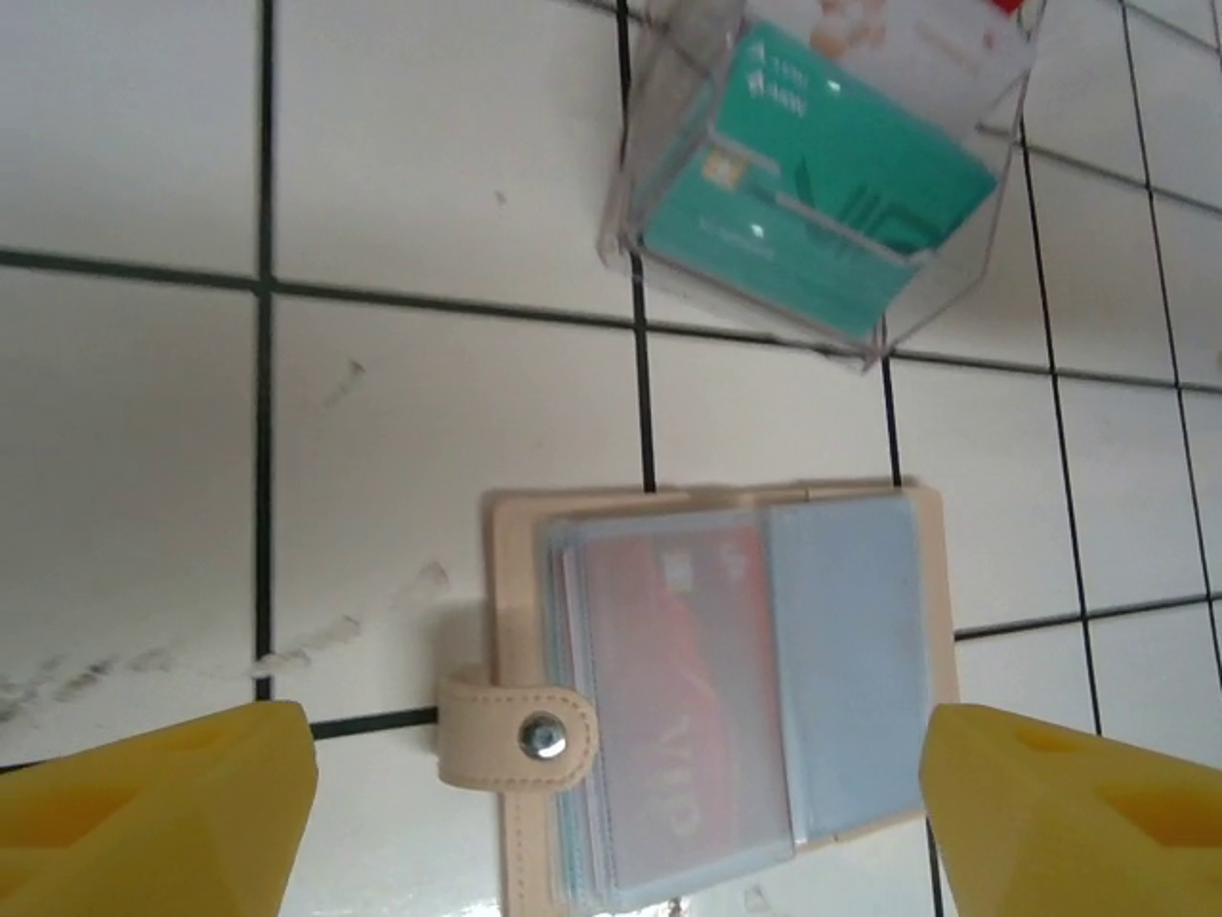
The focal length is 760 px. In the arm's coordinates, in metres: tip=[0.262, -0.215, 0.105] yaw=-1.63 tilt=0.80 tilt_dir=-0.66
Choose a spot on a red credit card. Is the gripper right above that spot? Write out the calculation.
Red credit card: pixel (676, 587)
Spot straight below the gripper: (412, 673)
Offset right in the image ≈ 0.068 m
Offset up in the image ≈ 0.019 m
Image right, in the arm's axes = (cos(yaw), sin(yaw)) = (cos(-1.63), sin(-1.63)) = (-0.059, -0.998)
Image up, in the arm's axes = (-sin(yaw), cos(yaw)) = (0.998, -0.059)
Move = offset right * image right + offset up * image up = 0.068 * (-0.059, -0.998) + 0.019 * (0.998, -0.059) = (0.015, -0.069) m
New position = tip + move = (0.262, -0.215) + (0.015, -0.069) = (0.277, -0.284) m
Distance to move = sqrt(0.015^2 + (-0.069)^2) = 0.071 m
Lined up (within 0.02 m)? 0.071 >= 0.02, so no
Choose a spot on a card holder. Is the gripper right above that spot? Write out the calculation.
Card holder: pixel (516, 734)
Spot straight below the gripper: (412, 673)
Offset right in the image ≈ 0.016 m
Offset up in the image ≈ -0.011 m
Image right, in the arm's axes = (cos(yaw), sin(yaw)) = (cos(-1.63), sin(-1.63)) = (-0.059, -0.998)
Image up, in the arm's axes = (-sin(yaw), cos(yaw)) = (0.998, -0.059)
Move = offset right * image right + offset up * image up = 0.016 * (-0.059, -0.998) + (-0.011) * (0.998, -0.059) = (-0.012, -0.015) m
New position = tip + move = (0.262, -0.215) + (-0.012, -0.015) = (0.250, -0.230) m
Distance to move = sqrt((-0.012)^2 + (-0.015)^2) = 0.019 m
Lined up (within 0.02 m)? 0.019 < 0.02, so yes
